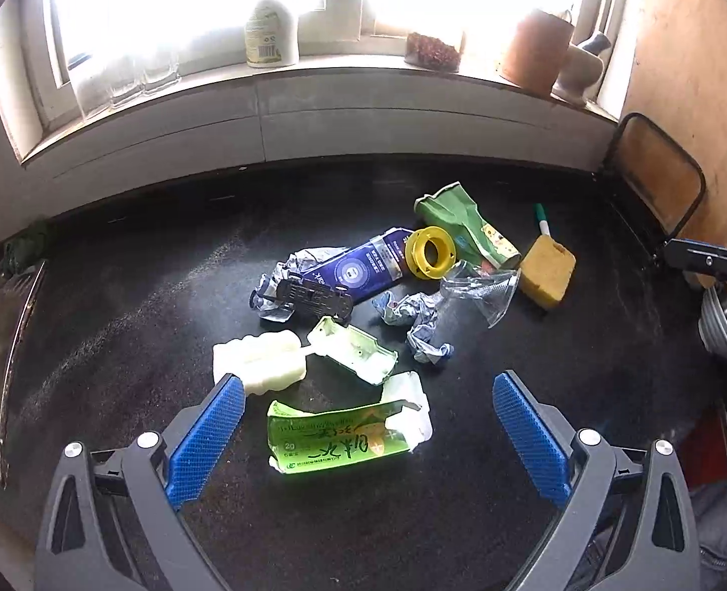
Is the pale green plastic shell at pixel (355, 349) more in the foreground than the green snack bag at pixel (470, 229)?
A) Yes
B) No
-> A) Yes
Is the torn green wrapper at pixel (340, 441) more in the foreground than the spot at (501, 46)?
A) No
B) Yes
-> B) Yes
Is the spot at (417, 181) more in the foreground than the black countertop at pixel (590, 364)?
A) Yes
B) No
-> B) No
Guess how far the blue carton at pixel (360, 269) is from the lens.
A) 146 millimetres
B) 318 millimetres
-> B) 318 millimetres
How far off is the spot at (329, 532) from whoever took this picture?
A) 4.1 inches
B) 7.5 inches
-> B) 7.5 inches
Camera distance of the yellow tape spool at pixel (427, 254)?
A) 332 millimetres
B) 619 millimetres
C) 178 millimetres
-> A) 332 millimetres
